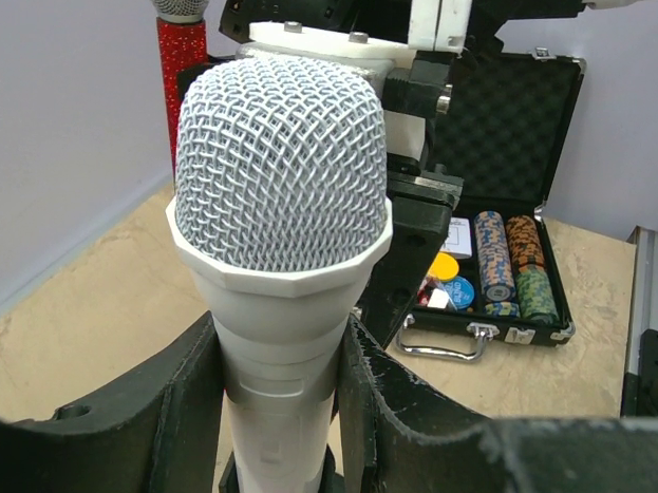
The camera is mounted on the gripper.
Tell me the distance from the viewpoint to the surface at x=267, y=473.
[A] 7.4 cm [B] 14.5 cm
B
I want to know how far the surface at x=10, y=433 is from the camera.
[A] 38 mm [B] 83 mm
A
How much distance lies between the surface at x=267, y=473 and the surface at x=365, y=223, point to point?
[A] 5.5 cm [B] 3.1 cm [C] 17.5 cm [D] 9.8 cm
D
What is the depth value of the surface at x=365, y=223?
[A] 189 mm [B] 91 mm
B
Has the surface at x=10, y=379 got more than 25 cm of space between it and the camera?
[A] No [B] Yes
B
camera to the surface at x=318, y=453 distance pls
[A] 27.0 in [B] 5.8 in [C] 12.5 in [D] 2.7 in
B
